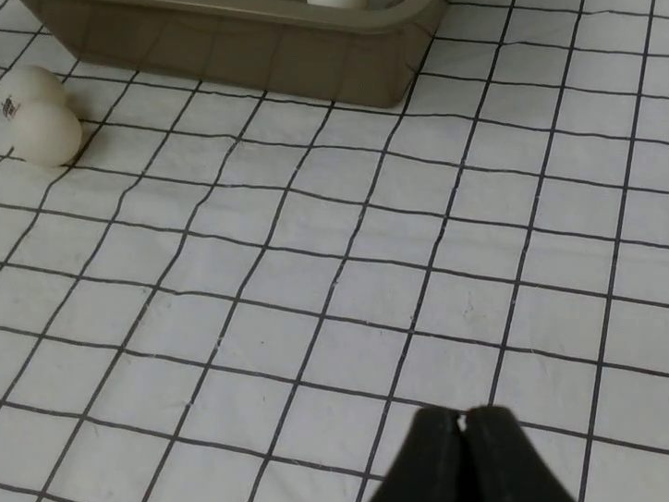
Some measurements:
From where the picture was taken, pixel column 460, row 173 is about 49.1 centimetres away.
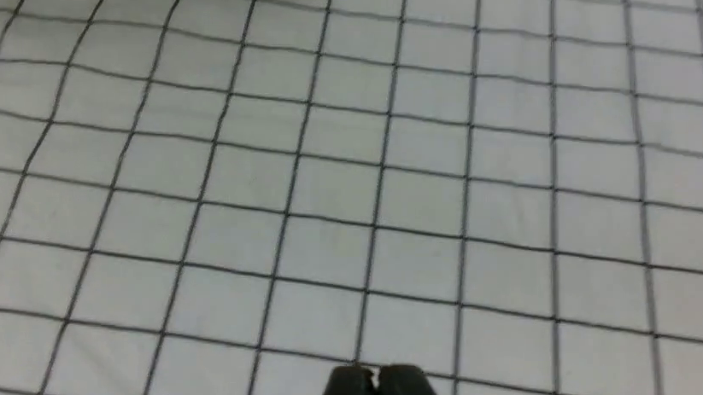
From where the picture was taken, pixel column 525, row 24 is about 45.9 centimetres away.
